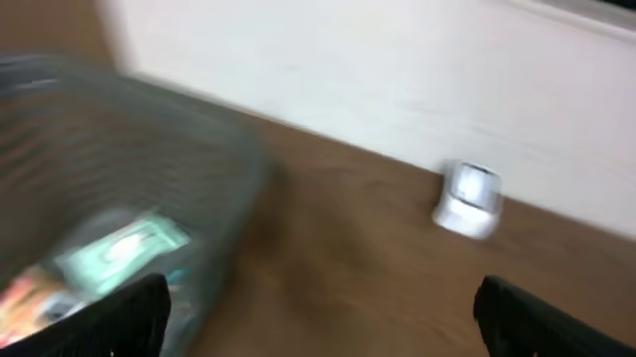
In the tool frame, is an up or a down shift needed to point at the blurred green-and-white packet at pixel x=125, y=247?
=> down
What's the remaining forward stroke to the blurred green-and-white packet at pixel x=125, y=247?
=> 11.3 in
